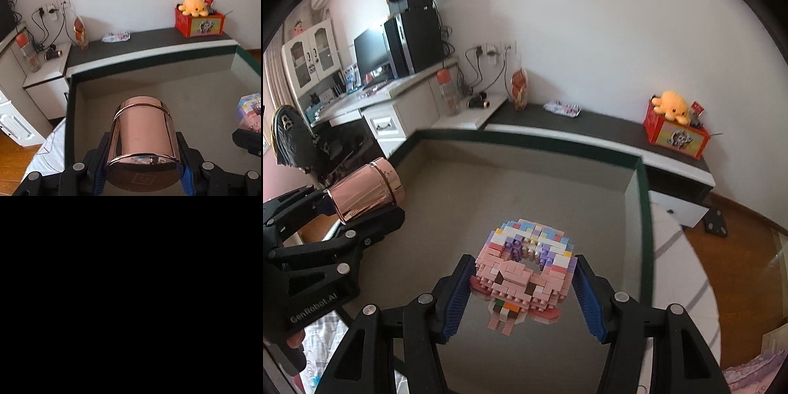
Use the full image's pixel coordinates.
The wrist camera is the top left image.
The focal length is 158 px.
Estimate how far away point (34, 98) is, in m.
0.847
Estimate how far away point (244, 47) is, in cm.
146.7
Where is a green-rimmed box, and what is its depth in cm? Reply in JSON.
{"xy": [69, 121], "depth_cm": 15.8}
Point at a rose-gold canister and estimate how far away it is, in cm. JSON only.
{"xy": [143, 144], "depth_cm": 8.0}
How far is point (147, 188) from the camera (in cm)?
9.2
